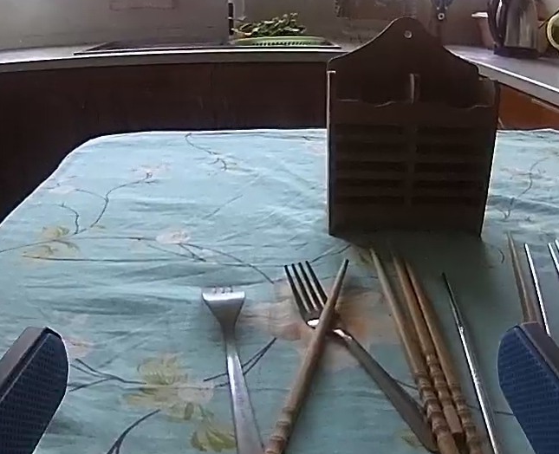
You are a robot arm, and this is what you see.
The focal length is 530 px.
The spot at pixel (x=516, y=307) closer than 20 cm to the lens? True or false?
false
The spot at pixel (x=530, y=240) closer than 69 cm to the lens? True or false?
true
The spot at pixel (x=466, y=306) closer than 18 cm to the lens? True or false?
false
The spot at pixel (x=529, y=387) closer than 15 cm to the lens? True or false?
true
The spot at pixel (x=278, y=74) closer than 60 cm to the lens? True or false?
false
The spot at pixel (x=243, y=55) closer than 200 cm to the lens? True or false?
true
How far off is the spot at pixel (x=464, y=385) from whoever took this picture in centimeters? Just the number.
25.3
